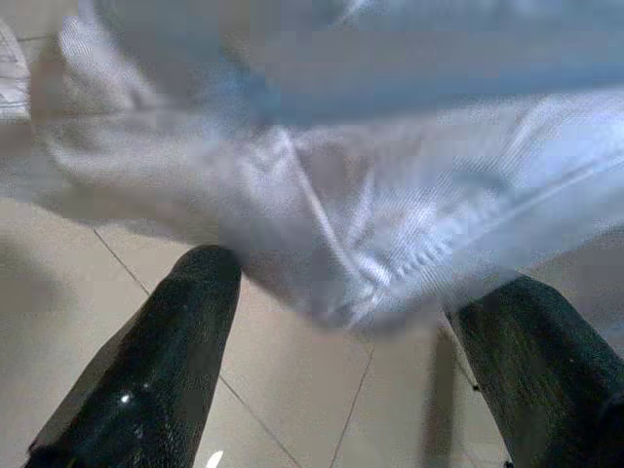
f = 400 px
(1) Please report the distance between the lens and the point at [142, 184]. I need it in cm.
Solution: 11 cm
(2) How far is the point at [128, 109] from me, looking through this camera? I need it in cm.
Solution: 13 cm
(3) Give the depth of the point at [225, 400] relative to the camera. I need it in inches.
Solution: 32 in
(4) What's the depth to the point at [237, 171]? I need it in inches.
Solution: 4 in
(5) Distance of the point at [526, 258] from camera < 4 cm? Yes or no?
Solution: no
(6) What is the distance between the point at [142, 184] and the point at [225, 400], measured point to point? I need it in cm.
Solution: 79 cm
